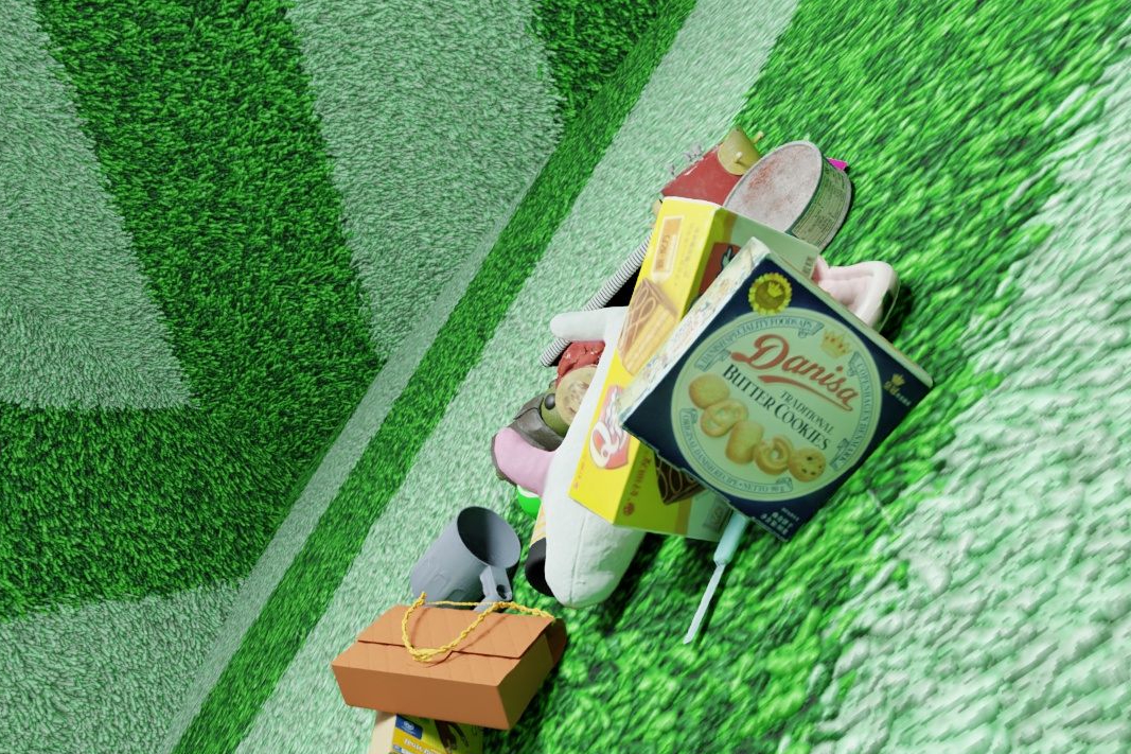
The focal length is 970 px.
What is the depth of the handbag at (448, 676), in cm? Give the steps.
Edges: (341, 653), (542, 684)
Actual size ≈ 17.5 cm
Size in the image = √((542 − 341)² + (684 − 653)²) = 203 px
Depth = focal length × actual size ÷ size in the image = 970 × 17.5 ÷ 203 = 83.6 cm
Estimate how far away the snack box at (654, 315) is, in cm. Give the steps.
Edges: (745, 217), (634, 528)
Actual size ≈ 23.8 cm
Size in the image = √((745 − 634)² + (528 − 217)²) = 330 px
Depth = focal length × actual size ÷ size in the image = 970 × 23.8 ÷ 330 = 70.0 cm
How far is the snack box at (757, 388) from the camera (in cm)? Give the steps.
Edges: (683, 317), (861, 464)
Actual size ≈ 14.8 cm
Size in the image = √((861 − 683)² + (464 − 317)²) = 231 px
Depth = focal length × actual size ÷ size in the image = 970 × 14.8 ÷ 231 = 62.1 cm
